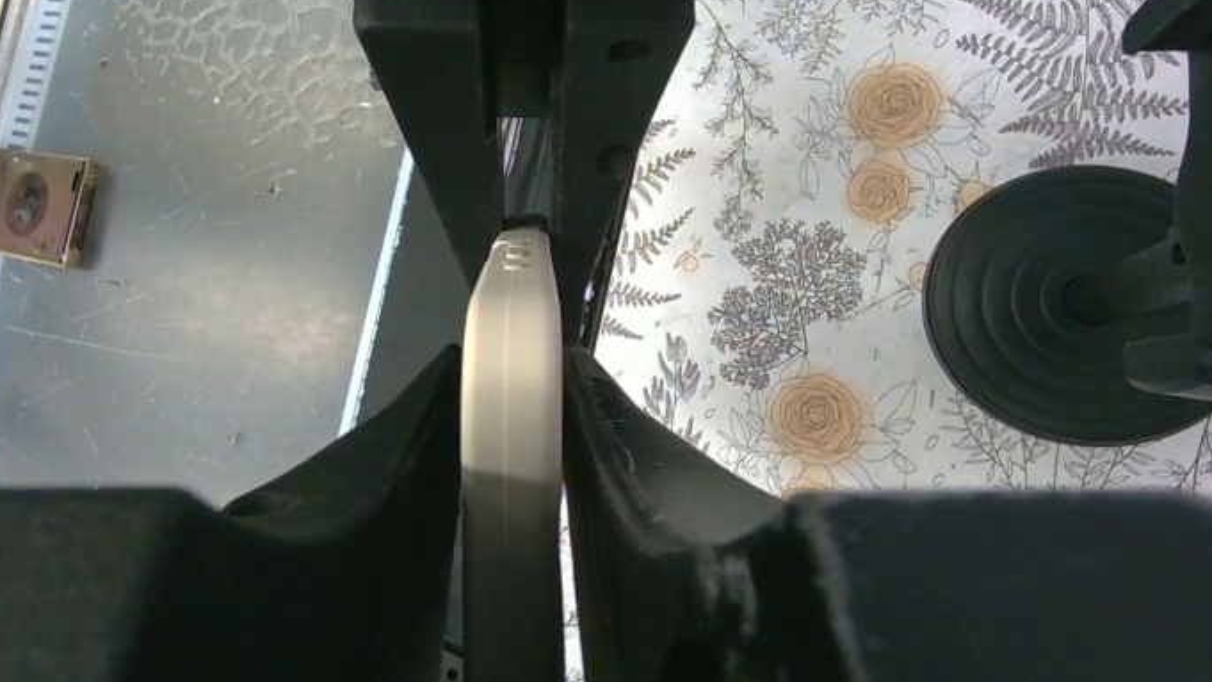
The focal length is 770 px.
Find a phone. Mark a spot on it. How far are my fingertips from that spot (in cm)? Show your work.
Where the fingertips would meet: pixel (513, 365), depth ~ 14.9 cm
Phone: pixel (15, 194), depth ~ 56.2 cm
Ahead = object depth - fingertip depth = 56.2 - 14.9 = 41.3 cm
Right of the fingertips ~ -37.0 cm
Down from the fingertips ~ -7.4 cm
Straight-line distance = sqrt(ahead**2 + right**2 + down**2) = sqrt(41.3**2 + (-37.0)**2 + (-7.4)**2) = 55.9 cm
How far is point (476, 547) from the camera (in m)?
0.094
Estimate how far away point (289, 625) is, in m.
0.052
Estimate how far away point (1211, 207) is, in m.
0.140
